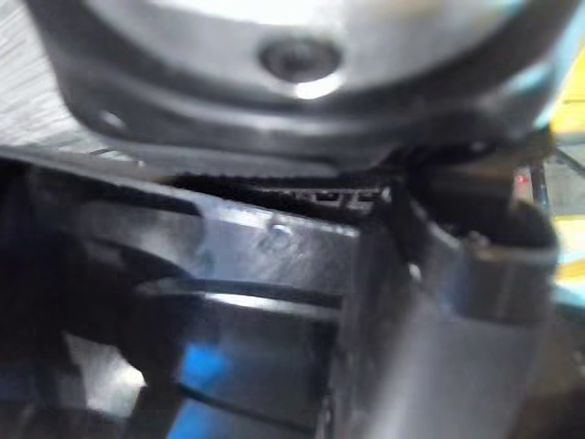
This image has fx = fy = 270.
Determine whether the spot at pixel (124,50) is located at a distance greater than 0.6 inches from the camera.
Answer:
Yes.
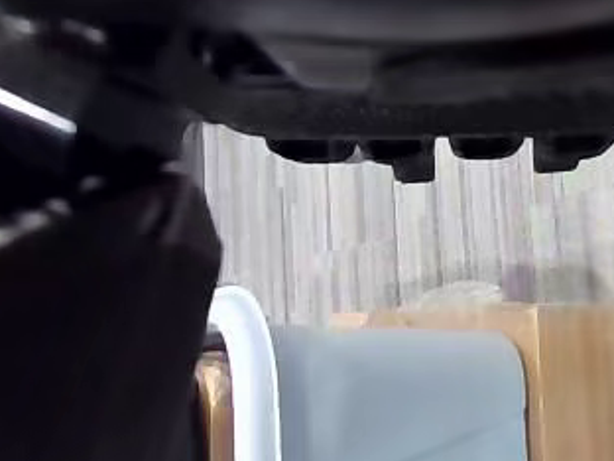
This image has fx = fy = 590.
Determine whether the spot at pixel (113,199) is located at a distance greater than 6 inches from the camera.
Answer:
No.
